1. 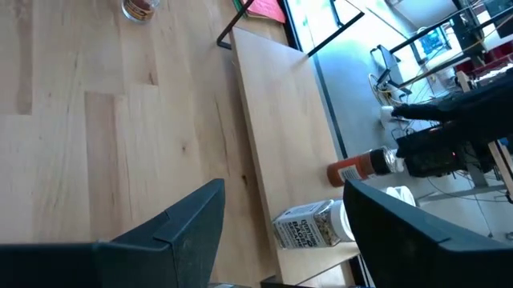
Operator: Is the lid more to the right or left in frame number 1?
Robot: Right.
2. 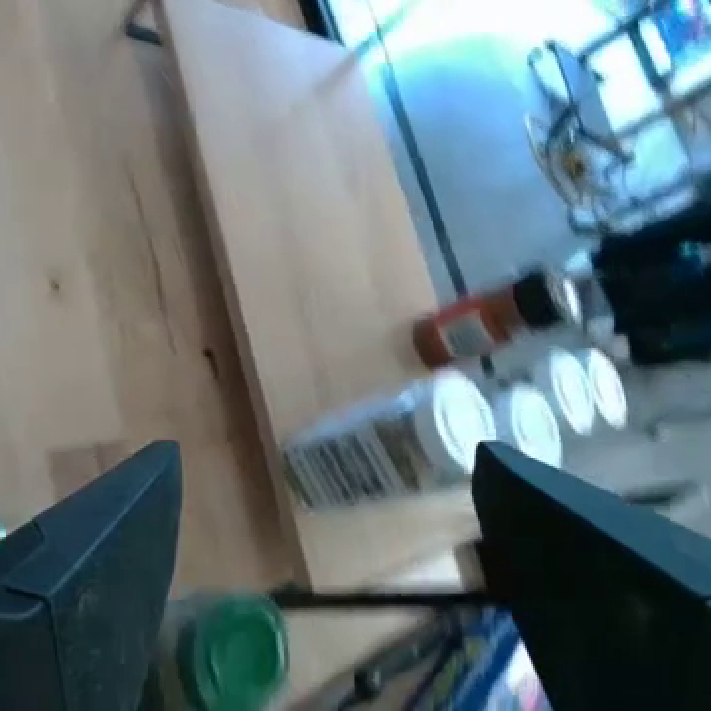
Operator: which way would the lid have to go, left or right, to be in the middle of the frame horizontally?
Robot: Right.
